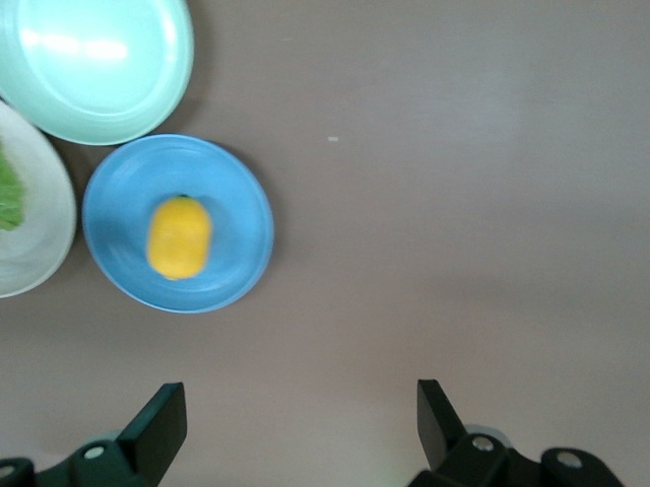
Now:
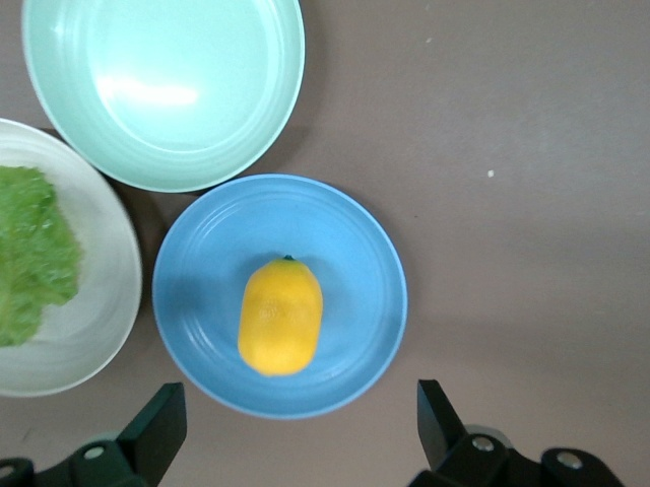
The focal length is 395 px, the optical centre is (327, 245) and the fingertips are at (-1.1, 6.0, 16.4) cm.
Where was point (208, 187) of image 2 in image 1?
[124, 142]
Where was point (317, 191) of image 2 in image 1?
[204, 148]
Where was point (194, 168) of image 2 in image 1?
[112, 127]
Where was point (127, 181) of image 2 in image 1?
[59, 135]
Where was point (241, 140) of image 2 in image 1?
[147, 107]
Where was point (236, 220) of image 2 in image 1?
[146, 168]
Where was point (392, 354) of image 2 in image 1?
[261, 265]
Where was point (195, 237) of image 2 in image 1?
[115, 180]
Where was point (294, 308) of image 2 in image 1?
[187, 230]
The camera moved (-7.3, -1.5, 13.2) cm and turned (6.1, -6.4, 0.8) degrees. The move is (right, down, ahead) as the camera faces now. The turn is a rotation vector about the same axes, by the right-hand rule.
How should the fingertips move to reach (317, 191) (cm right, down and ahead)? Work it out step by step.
Match in image 1: (204, 148)
Lens distortion: small
Corrected for the turn = (204, 148) rotated by (-6.1, 6.4, -0.8) degrees = (252, 195)
Parallax in x = 252 - 317 = -65 px
Pixels from centre = 252 - 327 = -75 px
Depth = (focal length * move right - pixels from centre * move ahead) / parallax = (395 * (-7.3) - (-75) * 13.2) / (-65) = (-2883.5 - (-990)) / (-65) = -1893.5 / (-65) = 29.1 cm
Right of the camera = (x - centre x) * depth / focal length = (317 - 327) * 29.1 / 395 = -0.7 cm
Down from the camera = (y - centre y) * depth / focal length = (191 - 245) * 29.1 / 395 = -4.0 cm
Offset = (right, down, depth) - fingertips = (-0.7, -4.0, 29.1) - (-1.1, 6.0, 16.4) = (0.4, -10.0, 12.7) cm
Between the fingers? no
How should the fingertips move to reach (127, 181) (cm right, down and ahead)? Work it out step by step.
Match in image 1: (59, 135)
Lens distortion: small
Corrected for the turn = (59, 135) rotated by (-6.1, 6.4, -0.8) degrees = (123, 188)
Parallax in y = 188 - 181 = 7 px, too small to triangulate
Depth: about 28.6 cm
Right of the camera = (x - centre x) * depth / focal length = (127 - 327) * 28.6 / 395 = -14.5 cm
Down from the camera = (y - centre y) * depth / focal length = (181 - 245) * 28.6 / 395 = -4.6 cm
Offset = (right, down, depth) - fingertips = (-14.5, -4.6, 28.6) - (-1.1, 6.0, 16.4) = (-13.4, -10.6, 12.2) cm
Between the fingers? no
